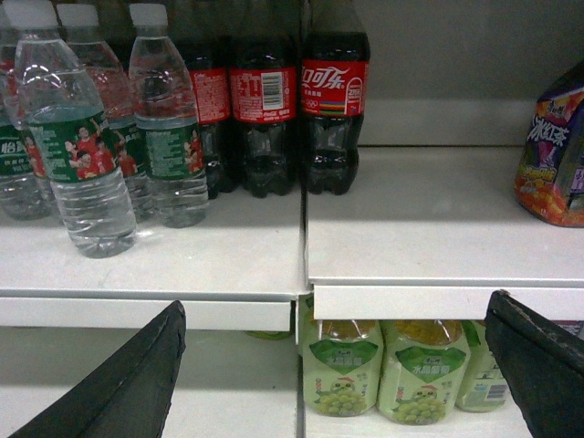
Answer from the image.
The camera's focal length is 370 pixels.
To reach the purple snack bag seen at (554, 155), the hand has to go right.
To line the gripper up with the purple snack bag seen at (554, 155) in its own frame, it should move 254 millimetres to the right and 51 millimetres down.
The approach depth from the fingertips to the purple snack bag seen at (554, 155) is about 292 millimetres.
